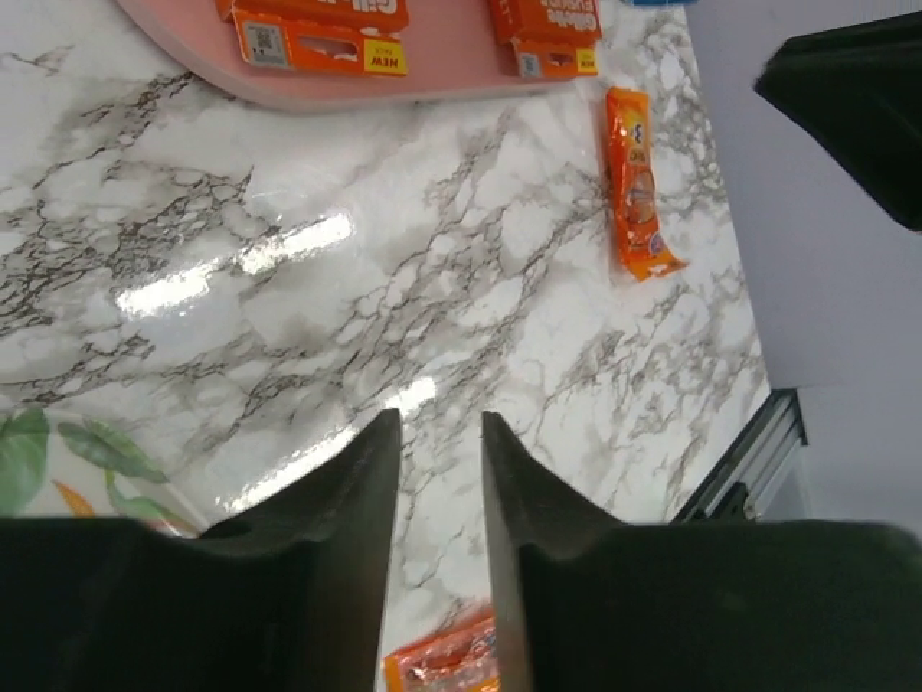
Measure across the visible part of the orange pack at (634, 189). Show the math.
Physical span ≈ 17.1 cm
Endpoints: (613, 89), (653, 274)
Span in pixels = √((653 − 613)² + (274 − 89)²) = 189 px
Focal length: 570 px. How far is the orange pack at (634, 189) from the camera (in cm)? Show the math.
Depth = focal length × physical span / span in pixels = 570 × 17.1 / 189 = 51.6 cm
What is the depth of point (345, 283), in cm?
34.1
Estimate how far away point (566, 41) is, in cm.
41.9
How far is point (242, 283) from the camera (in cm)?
30.1
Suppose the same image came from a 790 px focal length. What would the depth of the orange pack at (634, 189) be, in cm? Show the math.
Depth = focal length × physical span / span in pixels = 790 × 17.1 / 189 = 71.5 cm
